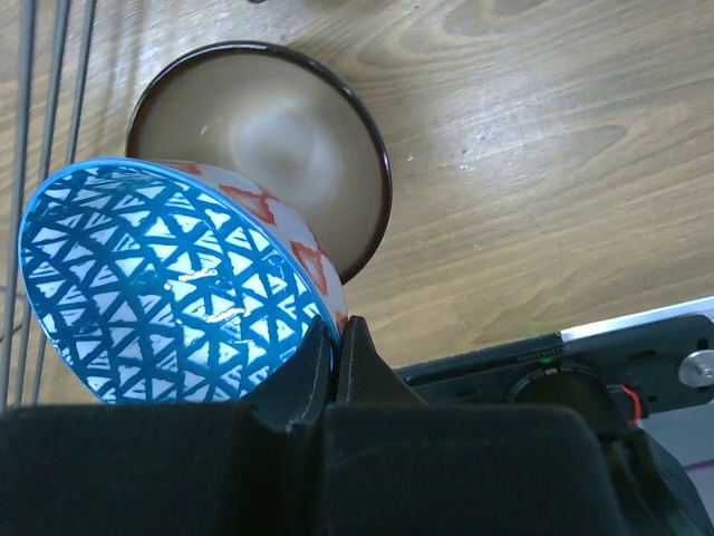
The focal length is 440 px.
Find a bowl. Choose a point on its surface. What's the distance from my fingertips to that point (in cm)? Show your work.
Where the fingertips would meet: pixel (342, 328), depth: about 14.9 cm
Bowl: pixel (170, 298), depth: about 17.8 cm
Forward = object depth - fingertip depth = 17.8 - 14.9 = 2.9 cm
Right of the fingertips: about -7.1 cm
Down from the fingertips: about -0.8 cm
Distance = sqrt(forward^2 + right^2 + down^2) = sqrt(2.9^2 + (-7.1)^2 + (-0.8)^2) = 7.7 cm
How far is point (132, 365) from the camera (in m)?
0.170
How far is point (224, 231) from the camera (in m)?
0.172
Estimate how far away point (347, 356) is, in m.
0.106
